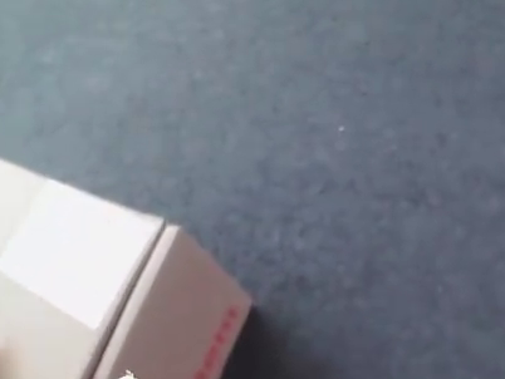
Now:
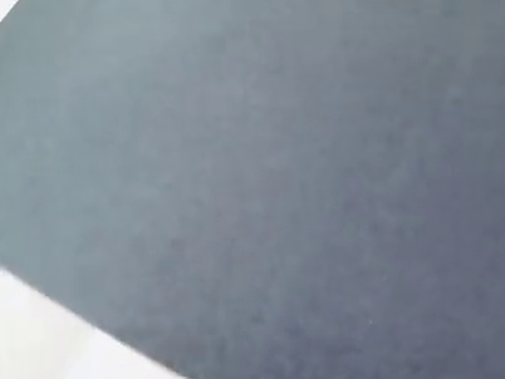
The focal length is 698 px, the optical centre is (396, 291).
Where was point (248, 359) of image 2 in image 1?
[215, 197]
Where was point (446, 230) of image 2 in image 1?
[417, 51]
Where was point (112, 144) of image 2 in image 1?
[74, 14]
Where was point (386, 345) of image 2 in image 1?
[359, 169]
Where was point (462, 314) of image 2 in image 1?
[438, 132]
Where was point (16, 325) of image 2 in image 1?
out of view
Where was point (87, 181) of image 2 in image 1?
[50, 52]
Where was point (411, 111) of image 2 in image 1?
out of view
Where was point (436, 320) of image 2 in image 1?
[411, 140]
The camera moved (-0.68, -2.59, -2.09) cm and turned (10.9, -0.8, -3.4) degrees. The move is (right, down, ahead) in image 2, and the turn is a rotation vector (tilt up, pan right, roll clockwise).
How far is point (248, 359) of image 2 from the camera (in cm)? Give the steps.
Match in image 1: (215, 197)
Lens distortion: too large to triangulate
Depth ≈ 38.6 cm
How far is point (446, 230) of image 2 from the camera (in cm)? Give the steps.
Match in image 1: (417, 51)
Lens distortion: too large to triangulate
Depth ≈ 41.4 cm
